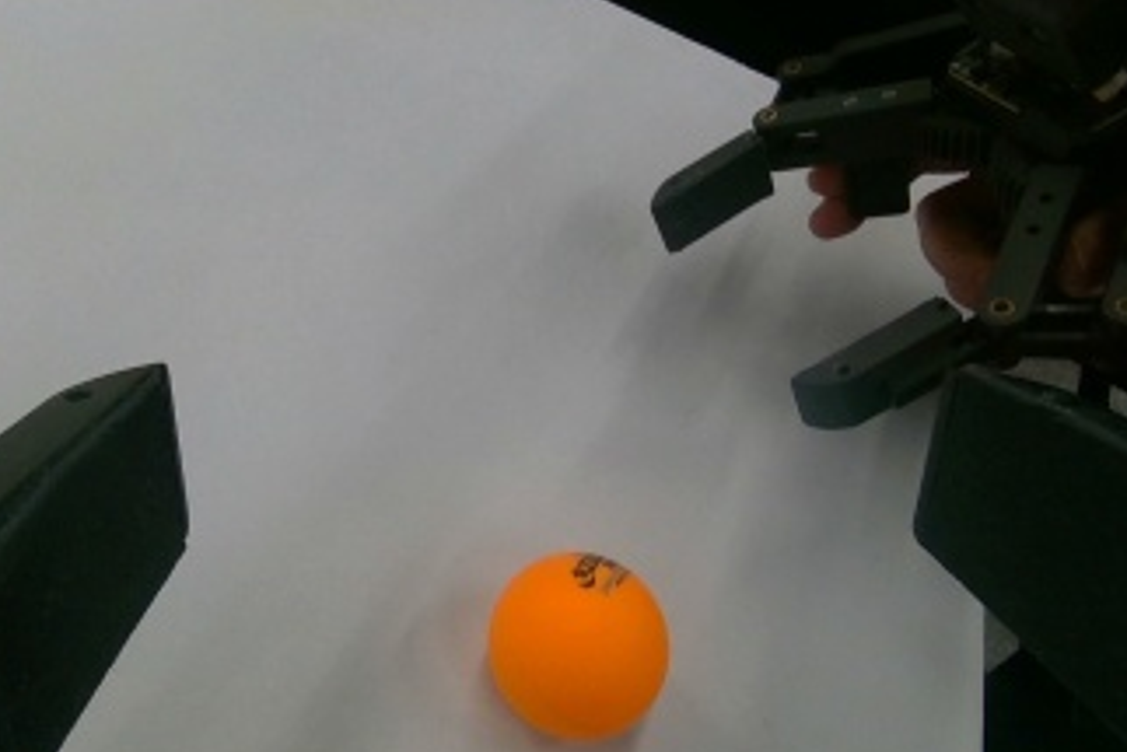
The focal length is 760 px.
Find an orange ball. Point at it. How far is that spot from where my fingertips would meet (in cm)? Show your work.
Where the fingertips would meet: at (537, 395), depth ≈ 11.2 cm
Orange ball: at (579, 638), depth ≈ 15.4 cm
Ahead = object depth − fingertip depth = 15.4 − 11.2 = 4.2 cm
Right of the fingertips ≈ 1.2 cm
Down from the fingertips ≈ 5.0 cm
Distance = √(ahead² + right² + down²) = √(4.2² + 1.2² + 5.0²) = 6.6 cm
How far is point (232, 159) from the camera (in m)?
0.27
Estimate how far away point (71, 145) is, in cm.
25.5
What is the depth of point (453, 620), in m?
0.19
